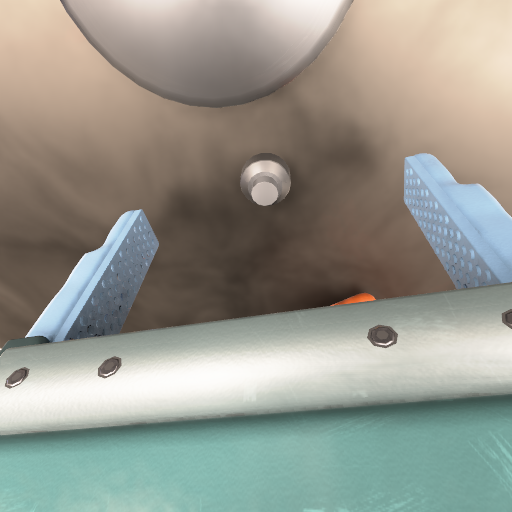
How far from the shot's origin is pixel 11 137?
164 millimetres

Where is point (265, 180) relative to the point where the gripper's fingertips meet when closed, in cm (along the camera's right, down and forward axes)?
(-0.2, -1.1, 0.2)

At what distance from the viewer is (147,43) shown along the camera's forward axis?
0.413 ft

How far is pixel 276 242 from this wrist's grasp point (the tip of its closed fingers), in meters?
0.046

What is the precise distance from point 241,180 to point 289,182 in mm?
22

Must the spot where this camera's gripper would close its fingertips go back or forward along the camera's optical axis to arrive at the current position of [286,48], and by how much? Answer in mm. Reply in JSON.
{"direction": "back", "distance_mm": 26}

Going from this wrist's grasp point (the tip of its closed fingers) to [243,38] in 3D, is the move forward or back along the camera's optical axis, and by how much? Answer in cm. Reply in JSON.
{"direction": "back", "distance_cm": 2.7}

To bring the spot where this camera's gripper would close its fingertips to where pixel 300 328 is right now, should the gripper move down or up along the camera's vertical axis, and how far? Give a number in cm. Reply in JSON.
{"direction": "down", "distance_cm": 3.5}

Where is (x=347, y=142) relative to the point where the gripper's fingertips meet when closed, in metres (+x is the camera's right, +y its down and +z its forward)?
(0.036, -0.029, 0.007)

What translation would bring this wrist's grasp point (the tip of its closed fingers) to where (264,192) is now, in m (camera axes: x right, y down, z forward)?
(-0.002, -0.006, 0.005)

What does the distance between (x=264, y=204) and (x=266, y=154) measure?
0.024 m

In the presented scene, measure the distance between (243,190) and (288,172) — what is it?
0.023 metres

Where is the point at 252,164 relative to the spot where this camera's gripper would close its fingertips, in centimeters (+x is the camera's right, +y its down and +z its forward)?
(-0.7, -1.9, 0.7)

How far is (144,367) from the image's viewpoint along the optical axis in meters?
0.065

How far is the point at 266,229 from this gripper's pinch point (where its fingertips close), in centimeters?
3.9

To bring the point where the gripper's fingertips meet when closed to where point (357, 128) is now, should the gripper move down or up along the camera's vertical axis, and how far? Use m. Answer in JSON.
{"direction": "up", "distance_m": 0.034}

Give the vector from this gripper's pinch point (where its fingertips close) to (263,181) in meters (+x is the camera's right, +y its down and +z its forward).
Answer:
(-0.003, -0.010, 0.002)

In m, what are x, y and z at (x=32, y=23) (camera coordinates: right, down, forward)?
(-0.087, -0.090, 0.136)

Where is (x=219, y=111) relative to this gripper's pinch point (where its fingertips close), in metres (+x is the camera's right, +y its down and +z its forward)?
(-0.022, -0.041, 0.002)

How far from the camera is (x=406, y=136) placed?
0.510 feet
